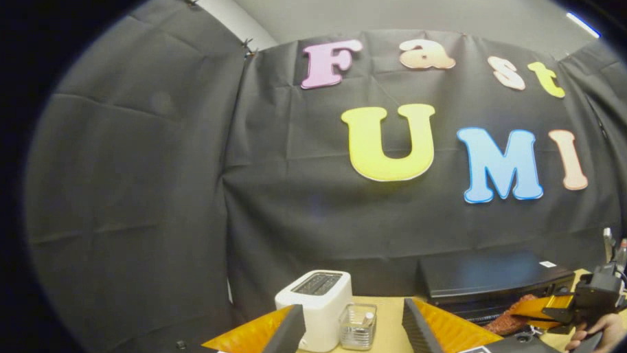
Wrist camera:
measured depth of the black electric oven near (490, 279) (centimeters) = 28.5
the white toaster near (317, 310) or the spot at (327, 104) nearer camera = white toaster near (317, 310)
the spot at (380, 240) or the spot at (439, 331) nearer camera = spot at (439, 331)
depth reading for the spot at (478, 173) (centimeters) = 63.3
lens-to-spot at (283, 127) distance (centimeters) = 94.3
